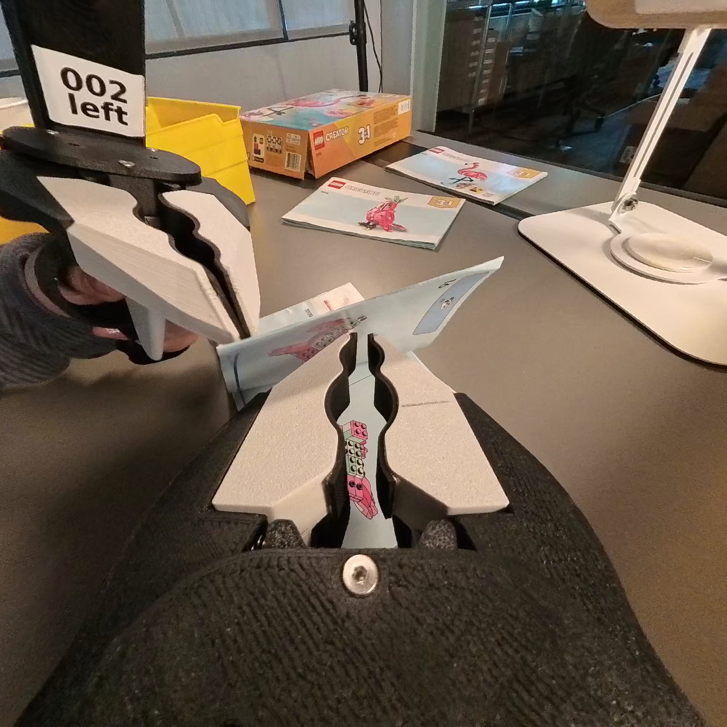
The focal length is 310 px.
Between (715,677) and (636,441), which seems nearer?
(715,677)

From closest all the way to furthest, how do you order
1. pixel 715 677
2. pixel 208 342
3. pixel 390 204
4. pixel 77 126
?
pixel 715 677 < pixel 77 126 < pixel 208 342 < pixel 390 204

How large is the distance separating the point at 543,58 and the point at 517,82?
1.014 feet

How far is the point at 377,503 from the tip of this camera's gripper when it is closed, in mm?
86

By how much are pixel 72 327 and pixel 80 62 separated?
0.126 m

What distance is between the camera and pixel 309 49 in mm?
2518

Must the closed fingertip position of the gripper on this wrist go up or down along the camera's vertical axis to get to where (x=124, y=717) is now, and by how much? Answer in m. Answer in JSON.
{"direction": "down", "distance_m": 0.057}

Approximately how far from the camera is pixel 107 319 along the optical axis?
148mm

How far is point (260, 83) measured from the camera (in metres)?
2.443

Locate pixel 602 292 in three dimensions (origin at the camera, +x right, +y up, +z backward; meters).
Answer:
(0.196, 0.058, -0.249)

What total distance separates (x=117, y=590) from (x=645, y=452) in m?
0.227

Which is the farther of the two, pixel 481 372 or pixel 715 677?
pixel 481 372

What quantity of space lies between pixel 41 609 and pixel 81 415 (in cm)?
11.1

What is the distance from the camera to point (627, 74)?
9.538ft

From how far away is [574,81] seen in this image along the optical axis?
2981 millimetres

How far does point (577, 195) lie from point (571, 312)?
24.1 centimetres

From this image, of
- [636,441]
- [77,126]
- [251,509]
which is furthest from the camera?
[636,441]

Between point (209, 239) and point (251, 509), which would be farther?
point (209, 239)

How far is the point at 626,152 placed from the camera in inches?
86.25

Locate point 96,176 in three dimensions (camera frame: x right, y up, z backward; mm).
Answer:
(-112, 79, -129)

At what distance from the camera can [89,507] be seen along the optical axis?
166mm

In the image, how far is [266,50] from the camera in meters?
2.365

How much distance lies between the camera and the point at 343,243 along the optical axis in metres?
0.335

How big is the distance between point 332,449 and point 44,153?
16.0 centimetres

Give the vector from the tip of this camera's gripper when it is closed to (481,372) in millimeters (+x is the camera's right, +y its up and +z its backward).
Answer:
(81, -20, -56)

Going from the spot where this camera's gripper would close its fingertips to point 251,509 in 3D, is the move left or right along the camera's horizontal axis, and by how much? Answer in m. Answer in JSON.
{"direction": "left", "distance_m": 0.023}

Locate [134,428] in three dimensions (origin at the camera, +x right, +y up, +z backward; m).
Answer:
(-0.148, -0.042, -0.197)
